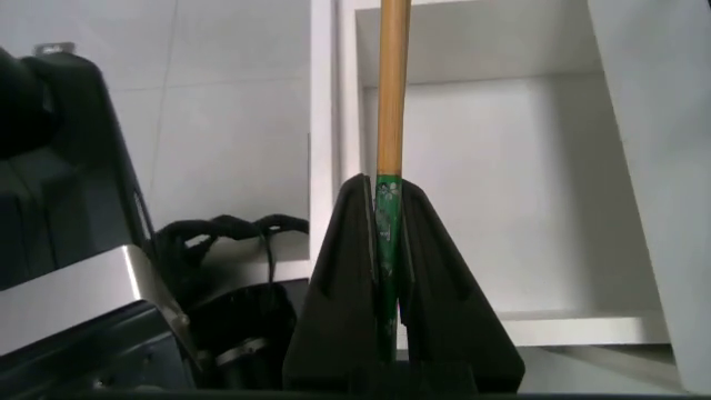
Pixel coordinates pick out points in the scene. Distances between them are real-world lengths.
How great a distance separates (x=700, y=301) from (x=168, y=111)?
1.036 meters

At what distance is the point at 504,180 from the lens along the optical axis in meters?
0.429

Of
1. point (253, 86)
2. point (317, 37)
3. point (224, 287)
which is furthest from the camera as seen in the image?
point (253, 86)

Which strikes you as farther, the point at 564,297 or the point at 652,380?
the point at 564,297

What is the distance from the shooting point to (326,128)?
288mm

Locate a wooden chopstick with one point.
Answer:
(391, 90)

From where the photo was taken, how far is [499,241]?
16.20 inches

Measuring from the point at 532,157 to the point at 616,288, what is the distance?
0.552 feet

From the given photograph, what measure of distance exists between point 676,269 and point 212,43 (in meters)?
1.055

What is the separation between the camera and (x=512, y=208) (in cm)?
42.0

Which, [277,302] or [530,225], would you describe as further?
[277,302]

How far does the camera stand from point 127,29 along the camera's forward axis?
1.033m

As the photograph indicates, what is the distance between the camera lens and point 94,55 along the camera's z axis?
1.028 m

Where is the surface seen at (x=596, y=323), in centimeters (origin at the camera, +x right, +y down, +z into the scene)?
(17.7, 9.2, 26.1)

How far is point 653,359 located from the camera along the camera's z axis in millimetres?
236

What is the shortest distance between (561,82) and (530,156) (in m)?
0.104

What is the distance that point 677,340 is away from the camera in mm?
204

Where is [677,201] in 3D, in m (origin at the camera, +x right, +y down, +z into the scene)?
(0.181, 0.002, 0.200)
